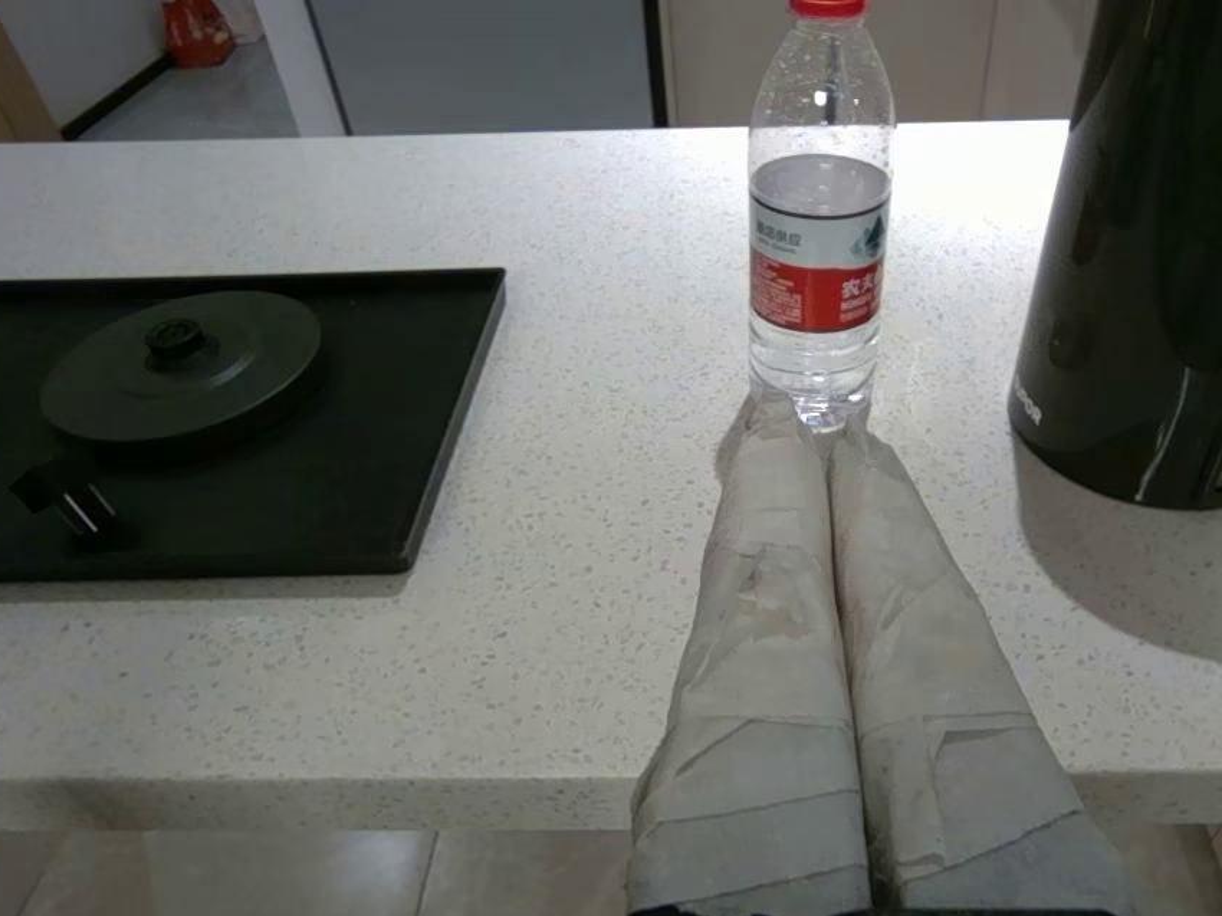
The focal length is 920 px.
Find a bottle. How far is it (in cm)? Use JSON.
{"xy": [825, 95], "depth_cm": 35.5}
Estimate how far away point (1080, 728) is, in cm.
33.7
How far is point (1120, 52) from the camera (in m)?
0.32
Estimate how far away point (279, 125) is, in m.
3.04
